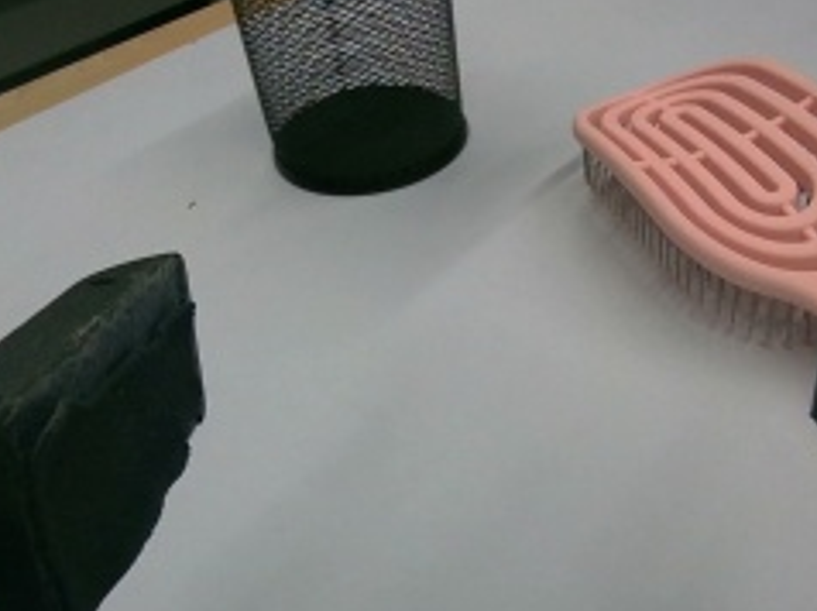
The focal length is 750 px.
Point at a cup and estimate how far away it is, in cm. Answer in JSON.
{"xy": [348, 49], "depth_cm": 25.7}
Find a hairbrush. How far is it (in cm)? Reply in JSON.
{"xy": [756, 183], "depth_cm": 21.6}
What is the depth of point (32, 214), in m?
0.30
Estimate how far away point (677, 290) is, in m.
0.23
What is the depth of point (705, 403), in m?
0.20
